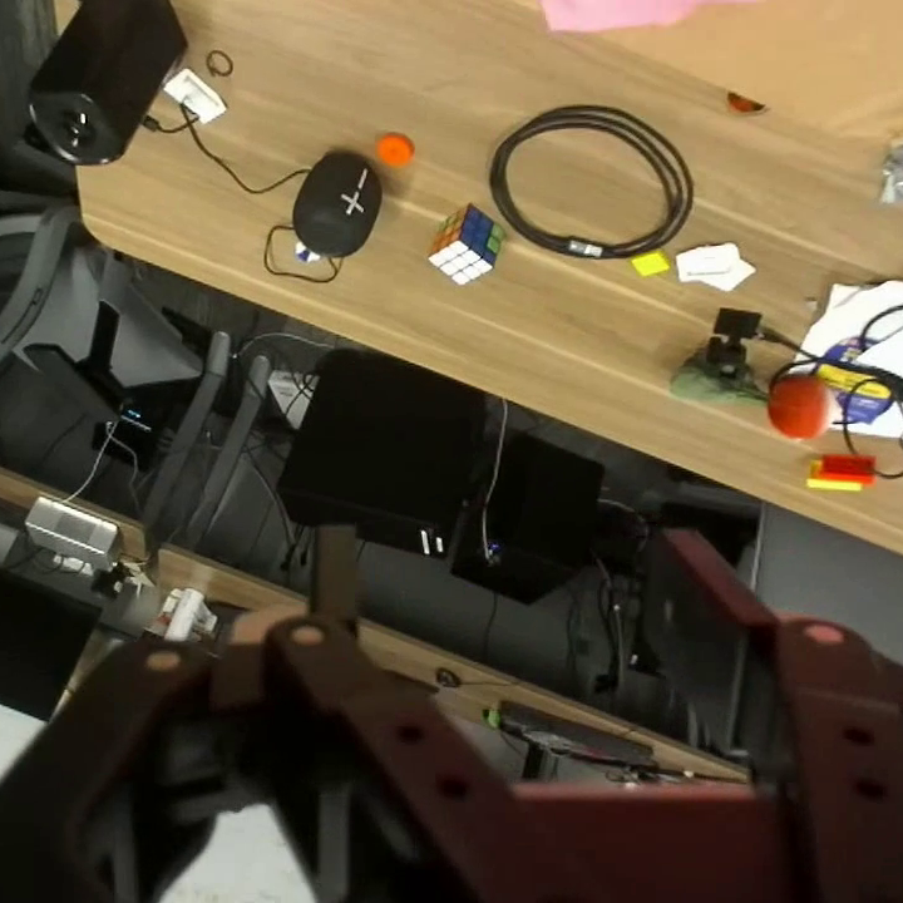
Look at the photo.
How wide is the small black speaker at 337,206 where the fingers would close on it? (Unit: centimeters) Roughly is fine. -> 9 centimeters.
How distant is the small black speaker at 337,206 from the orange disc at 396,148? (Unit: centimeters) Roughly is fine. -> 9 centimeters.
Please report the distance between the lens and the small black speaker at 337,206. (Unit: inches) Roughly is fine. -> 41 inches.
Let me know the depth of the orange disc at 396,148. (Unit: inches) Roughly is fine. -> 41 inches.
